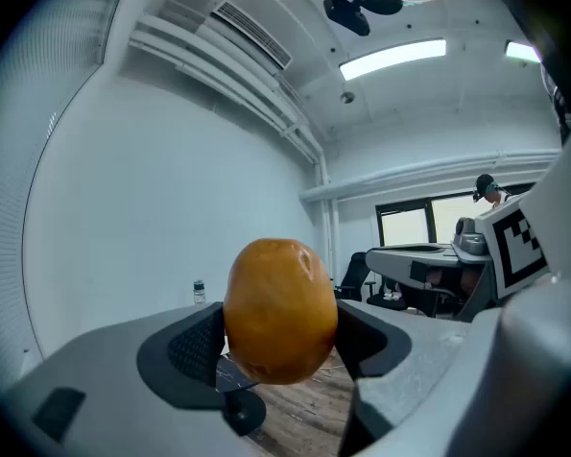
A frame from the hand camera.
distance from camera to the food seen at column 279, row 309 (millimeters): 78
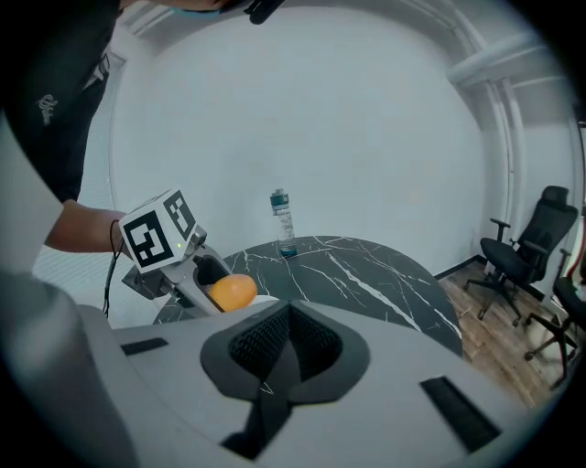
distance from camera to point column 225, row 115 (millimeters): 589
